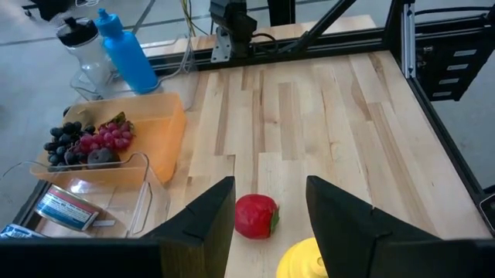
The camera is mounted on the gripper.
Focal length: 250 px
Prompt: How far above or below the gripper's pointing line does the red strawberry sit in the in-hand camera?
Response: Down 151 millimeters

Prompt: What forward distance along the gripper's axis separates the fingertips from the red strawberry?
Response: 197 millimeters

